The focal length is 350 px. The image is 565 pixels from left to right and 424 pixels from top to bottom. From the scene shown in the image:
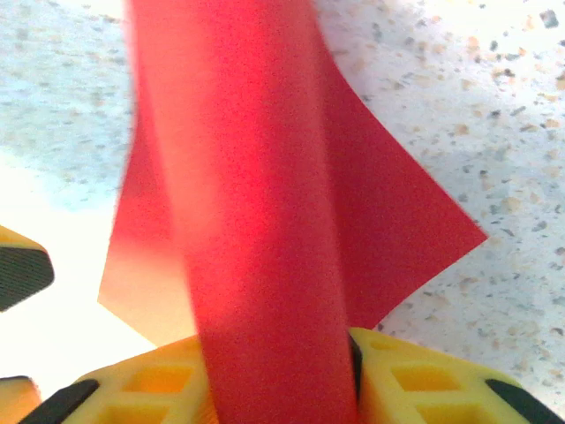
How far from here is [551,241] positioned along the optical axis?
9.1 centimetres

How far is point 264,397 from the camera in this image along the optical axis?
0.06 meters

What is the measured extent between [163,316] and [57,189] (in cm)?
8.8

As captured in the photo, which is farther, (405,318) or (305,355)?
(405,318)

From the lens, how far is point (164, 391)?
0.07m

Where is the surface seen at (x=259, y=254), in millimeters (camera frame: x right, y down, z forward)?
(-4, 7, 60)

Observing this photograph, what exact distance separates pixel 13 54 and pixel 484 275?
0.24 meters

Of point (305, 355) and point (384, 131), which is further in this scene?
point (384, 131)

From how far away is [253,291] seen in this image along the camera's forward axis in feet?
0.20

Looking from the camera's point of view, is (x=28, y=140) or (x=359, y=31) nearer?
(x=359, y=31)

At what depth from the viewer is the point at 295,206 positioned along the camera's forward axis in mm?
62

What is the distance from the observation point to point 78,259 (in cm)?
17.1

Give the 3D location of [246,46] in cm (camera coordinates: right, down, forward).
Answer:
(-0.7, -3.0, 6.1)

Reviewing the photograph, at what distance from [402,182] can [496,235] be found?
0.097ft

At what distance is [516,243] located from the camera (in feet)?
0.31

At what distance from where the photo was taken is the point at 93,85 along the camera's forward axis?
6.17 inches

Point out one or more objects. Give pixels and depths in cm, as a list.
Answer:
- red strip (264, 222): 6.0 cm

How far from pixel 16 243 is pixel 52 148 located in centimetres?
7.3
